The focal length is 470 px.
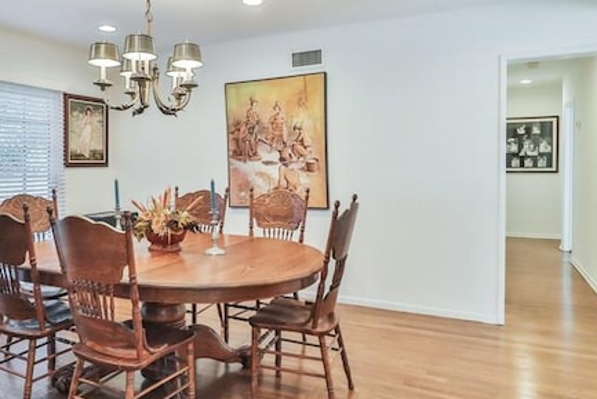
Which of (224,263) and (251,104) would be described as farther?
(251,104)

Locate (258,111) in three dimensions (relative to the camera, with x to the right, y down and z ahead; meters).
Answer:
(-0.41, -0.88, 4.60)

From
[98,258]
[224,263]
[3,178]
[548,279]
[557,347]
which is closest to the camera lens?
[98,258]

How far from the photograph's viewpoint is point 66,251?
1931 millimetres

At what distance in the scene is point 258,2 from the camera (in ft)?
11.6

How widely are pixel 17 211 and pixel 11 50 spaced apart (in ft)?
6.76

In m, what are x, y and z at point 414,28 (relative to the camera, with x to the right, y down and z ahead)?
(0.97, -1.45, 4.05)

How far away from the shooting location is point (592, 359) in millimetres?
3269

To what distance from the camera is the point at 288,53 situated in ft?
14.7

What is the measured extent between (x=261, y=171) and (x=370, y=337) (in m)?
1.91

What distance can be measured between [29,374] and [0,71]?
3.03 meters

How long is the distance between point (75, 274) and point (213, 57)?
3375 millimetres

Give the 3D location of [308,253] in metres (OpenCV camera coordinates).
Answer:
(0.05, 0.30, 2.65)

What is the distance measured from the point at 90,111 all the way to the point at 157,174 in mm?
1010

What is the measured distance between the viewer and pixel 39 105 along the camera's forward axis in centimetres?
444

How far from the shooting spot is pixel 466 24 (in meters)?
3.90

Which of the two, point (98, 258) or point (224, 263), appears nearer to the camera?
point (98, 258)

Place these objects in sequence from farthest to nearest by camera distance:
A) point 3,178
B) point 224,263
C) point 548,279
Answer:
1. point 548,279
2. point 3,178
3. point 224,263

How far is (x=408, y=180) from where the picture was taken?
13.6 feet

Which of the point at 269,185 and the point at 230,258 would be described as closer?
the point at 230,258

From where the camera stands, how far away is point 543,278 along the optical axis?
5.59 metres

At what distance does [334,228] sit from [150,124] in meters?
3.61

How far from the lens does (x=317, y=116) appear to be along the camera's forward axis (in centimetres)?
438
